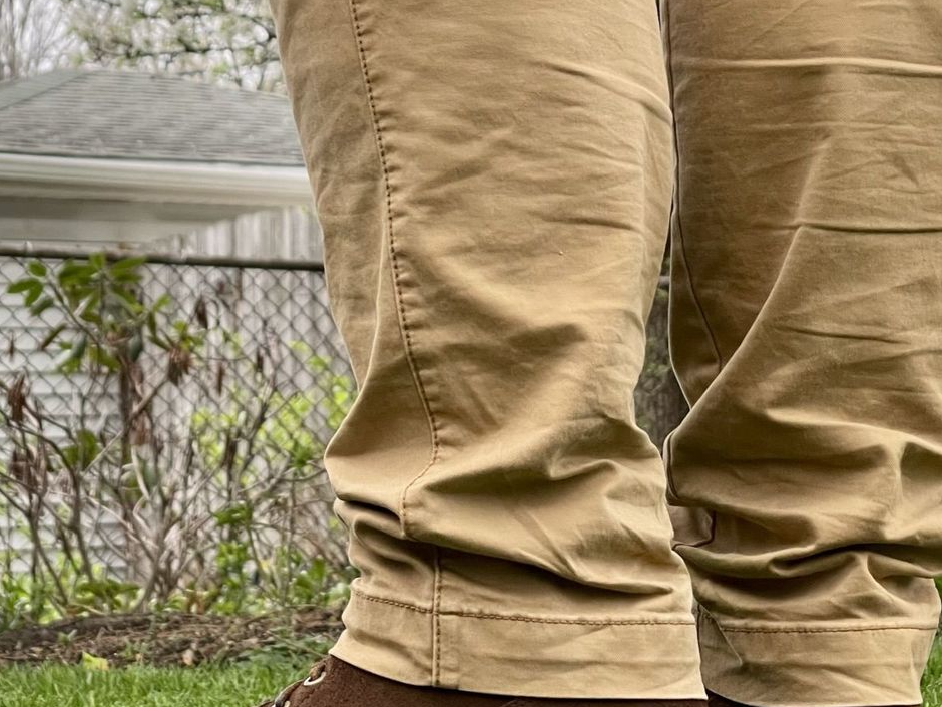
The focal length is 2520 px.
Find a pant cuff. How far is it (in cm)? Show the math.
Location: (520, 653)
Opposite edges: (341, 637), (699, 666)
Apparent size = sqrt((699 - 341)^2 + (666 - 637)^2) = 359 px
True size ≈ 13.0 cm
Distance from the camera = focal length * true size / apparent size = 2520 * 13.0 / 359 = 91.3 cm
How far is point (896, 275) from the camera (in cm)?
100.3
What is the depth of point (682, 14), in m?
1.026
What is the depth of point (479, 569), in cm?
90.2
